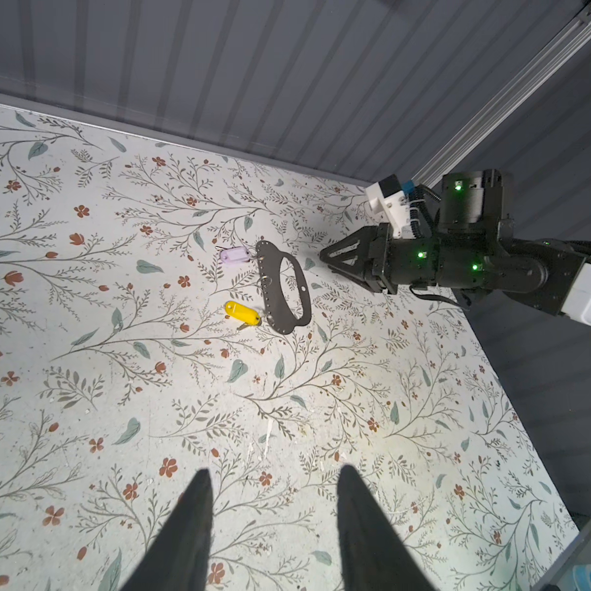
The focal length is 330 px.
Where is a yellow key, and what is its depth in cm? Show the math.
Pixel: (242, 311)
Edge pixels: (224, 306), (261, 322)
Apparent size = sqrt((261 - 224)^2 + (322 - 306)^2) = 40 px
Actual size: about 5.4 cm
Depth = focal length * actual size / apparent size = 330 * 5.4 / 40 = 44.6 cm
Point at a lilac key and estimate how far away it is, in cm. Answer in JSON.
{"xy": [234, 255], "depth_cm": 47.8}
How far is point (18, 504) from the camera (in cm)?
25.9
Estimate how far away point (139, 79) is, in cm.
47.7
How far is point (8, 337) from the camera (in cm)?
30.5
